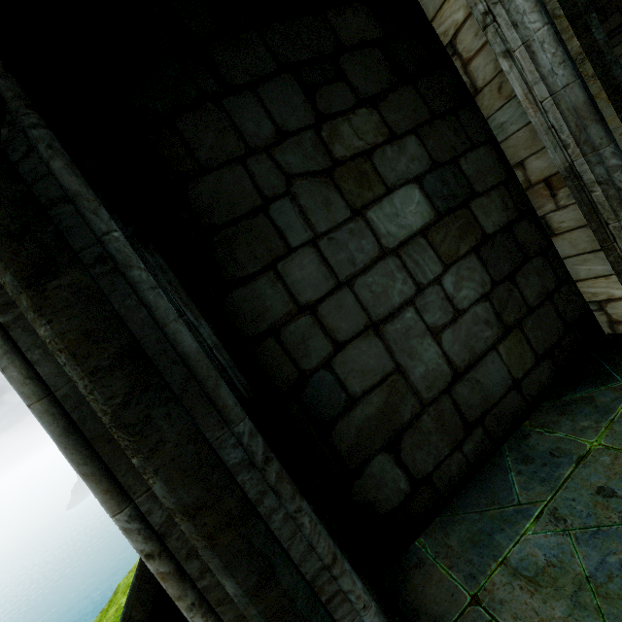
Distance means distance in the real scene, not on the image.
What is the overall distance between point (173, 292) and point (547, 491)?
247cm

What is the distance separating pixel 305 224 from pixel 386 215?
2.09 ft

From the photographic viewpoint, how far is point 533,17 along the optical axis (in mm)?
2102

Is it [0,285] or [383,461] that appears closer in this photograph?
[0,285]

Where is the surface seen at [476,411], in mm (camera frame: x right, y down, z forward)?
(1273, 773, 2389)

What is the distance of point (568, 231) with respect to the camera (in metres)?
2.66

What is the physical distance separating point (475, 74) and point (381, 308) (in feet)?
7.03

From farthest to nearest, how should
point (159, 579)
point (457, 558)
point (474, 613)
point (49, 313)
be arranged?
point (457, 558) > point (474, 613) > point (159, 579) > point (49, 313)

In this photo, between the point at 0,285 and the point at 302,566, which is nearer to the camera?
the point at 0,285

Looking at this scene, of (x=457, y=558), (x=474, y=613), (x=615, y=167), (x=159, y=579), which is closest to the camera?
(x=159, y=579)

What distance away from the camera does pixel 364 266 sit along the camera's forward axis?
7.30 feet

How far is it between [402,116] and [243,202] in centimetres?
149

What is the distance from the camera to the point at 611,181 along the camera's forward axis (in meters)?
2.25

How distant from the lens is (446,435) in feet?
7.49

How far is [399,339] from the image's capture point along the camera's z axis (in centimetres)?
225

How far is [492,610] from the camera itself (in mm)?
1562

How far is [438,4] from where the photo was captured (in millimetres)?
2500

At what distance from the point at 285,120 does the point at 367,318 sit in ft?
4.90

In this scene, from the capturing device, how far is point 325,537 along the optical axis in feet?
4.42

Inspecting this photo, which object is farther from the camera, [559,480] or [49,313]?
[559,480]

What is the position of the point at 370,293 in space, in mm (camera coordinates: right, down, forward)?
(427, -128, 2221)

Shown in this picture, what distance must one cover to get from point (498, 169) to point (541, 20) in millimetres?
938

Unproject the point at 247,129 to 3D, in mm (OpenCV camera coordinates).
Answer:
(-424, -1207, 2070)
